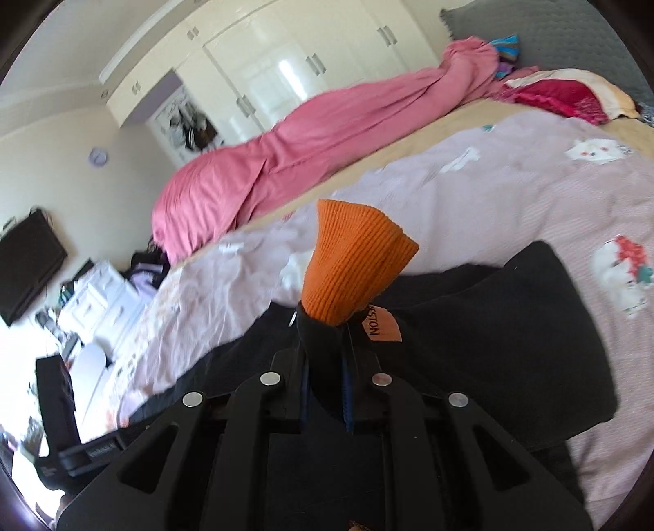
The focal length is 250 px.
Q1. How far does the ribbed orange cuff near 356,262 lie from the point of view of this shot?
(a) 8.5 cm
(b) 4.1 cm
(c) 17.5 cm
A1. (a) 8.5 cm

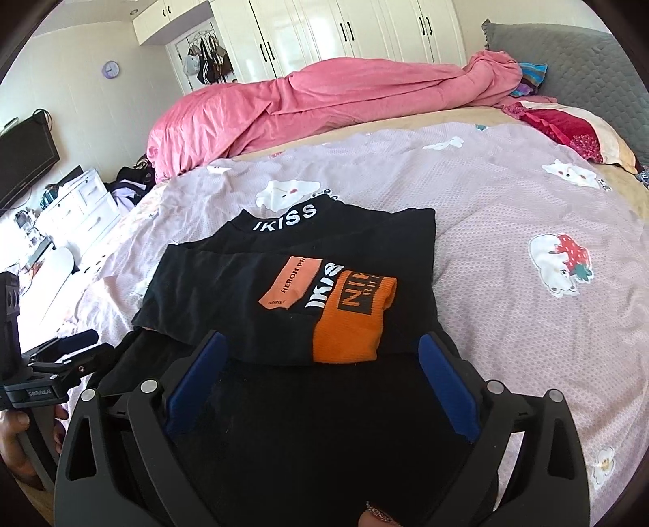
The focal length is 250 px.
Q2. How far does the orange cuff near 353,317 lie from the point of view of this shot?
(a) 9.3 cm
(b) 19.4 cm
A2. (b) 19.4 cm

